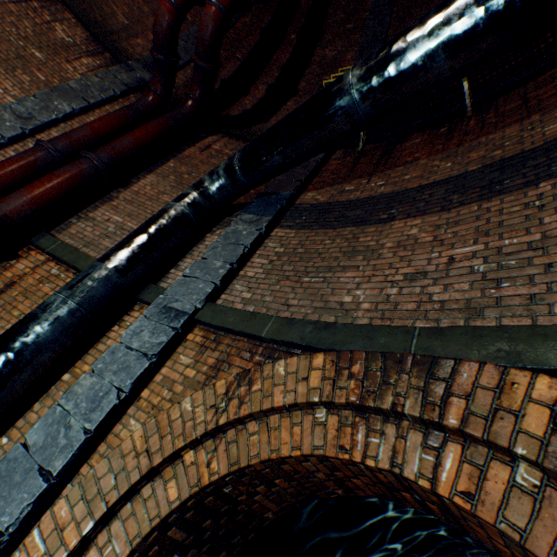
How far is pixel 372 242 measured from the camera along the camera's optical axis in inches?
130

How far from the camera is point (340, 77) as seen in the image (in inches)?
118

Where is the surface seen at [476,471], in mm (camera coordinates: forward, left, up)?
(1345, -956, -931)

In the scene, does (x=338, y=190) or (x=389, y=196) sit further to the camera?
(x=338, y=190)

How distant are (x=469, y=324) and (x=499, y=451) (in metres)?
0.82

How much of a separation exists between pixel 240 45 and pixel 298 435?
36.0 ft

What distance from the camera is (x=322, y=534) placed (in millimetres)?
3875

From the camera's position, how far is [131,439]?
2.37 meters

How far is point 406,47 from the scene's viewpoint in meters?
2.45

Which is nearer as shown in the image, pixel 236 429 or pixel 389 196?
pixel 236 429

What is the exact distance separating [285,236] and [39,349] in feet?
10.7

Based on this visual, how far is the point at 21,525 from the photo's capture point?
217 centimetres

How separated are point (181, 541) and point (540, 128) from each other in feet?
17.3

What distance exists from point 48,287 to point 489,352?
5.36m

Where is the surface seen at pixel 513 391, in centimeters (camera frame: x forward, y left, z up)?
(136, -115, -55)

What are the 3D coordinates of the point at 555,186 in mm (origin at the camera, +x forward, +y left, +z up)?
(2334, -2323, 769)

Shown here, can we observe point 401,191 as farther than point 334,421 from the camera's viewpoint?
Yes

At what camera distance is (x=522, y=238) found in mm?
2164

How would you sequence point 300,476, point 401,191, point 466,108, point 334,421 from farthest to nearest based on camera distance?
point 466,108
point 401,191
point 300,476
point 334,421

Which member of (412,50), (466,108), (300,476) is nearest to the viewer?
(300,476)

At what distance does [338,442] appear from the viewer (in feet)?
6.00

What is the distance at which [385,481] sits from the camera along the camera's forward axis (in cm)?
177

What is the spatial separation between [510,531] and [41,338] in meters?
4.00
